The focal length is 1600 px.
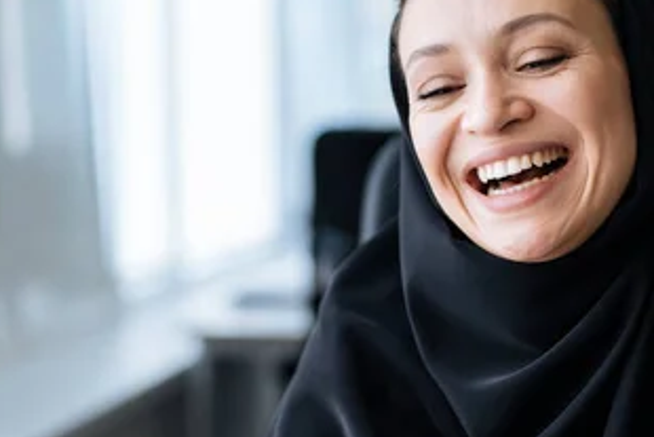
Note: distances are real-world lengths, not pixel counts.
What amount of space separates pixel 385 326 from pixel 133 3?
6.56 feet

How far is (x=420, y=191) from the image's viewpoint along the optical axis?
1.43 metres

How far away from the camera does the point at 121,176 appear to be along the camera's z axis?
3239mm

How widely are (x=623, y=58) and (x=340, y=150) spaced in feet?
3.64

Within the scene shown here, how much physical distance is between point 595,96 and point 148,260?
88.4 inches

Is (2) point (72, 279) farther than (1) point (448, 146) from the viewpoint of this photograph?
Yes

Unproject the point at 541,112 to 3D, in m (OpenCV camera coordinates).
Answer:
(0.17, -0.09, 1.30)

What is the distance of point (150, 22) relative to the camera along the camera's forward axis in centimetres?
338

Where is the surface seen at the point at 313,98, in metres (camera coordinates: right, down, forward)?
(-0.04, -0.37, 4.89)

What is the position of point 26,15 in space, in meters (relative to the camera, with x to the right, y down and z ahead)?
(-0.50, -0.33, 2.67)

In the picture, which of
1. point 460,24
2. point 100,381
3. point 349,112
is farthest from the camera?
point 349,112

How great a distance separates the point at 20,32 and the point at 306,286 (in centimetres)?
84

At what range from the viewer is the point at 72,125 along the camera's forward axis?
9.46ft

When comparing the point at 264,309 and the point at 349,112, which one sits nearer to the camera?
the point at 264,309

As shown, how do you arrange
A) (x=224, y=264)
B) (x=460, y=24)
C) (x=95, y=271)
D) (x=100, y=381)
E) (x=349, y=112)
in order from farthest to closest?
(x=349, y=112), (x=224, y=264), (x=95, y=271), (x=100, y=381), (x=460, y=24)

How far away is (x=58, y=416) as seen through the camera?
2327 millimetres

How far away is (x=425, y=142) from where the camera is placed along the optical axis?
1.35 m

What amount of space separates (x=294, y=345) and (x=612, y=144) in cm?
140

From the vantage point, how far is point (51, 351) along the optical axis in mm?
2818

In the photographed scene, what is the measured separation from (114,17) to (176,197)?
0.53 m

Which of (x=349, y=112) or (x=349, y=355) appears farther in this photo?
(x=349, y=112)

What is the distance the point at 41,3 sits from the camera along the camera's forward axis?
2.72 meters

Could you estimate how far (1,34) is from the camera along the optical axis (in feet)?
8.43
